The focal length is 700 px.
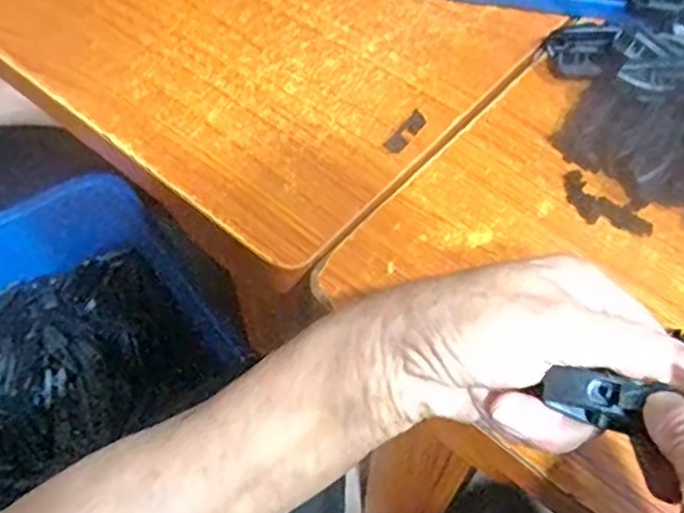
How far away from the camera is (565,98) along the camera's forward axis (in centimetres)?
45.1

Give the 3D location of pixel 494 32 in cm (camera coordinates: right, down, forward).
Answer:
(10.8, -15.9, 49.2)

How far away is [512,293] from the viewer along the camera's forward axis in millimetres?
258

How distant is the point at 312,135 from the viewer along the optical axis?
0.435 m

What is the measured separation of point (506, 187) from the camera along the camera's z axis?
16.10 inches

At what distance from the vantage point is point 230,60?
47.5 centimetres

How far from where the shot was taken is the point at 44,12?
0.505m

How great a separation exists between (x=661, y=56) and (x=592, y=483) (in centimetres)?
26.4

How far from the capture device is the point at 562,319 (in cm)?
25.1

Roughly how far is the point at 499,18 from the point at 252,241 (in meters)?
0.256

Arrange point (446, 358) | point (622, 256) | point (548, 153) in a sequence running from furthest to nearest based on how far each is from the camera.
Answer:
1. point (548, 153)
2. point (622, 256)
3. point (446, 358)

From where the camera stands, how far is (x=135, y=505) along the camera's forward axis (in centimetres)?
28.6

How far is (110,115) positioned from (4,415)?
440mm

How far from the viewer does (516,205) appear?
1.317 feet

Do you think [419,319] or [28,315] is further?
[28,315]

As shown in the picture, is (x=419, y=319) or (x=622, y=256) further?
(x=622, y=256)

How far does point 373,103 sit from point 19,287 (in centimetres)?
54.2

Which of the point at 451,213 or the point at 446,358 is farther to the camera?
the point at 451,213

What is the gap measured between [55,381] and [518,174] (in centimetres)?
56.0

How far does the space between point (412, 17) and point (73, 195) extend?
0.473 m

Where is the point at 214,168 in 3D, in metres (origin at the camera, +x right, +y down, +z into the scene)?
(-0.075, -0.052, 0.420)

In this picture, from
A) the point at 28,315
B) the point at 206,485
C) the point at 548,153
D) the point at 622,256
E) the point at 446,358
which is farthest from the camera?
the point at 28,315

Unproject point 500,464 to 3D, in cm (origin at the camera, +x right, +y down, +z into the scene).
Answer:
(20.0, 26.4, 88.0)
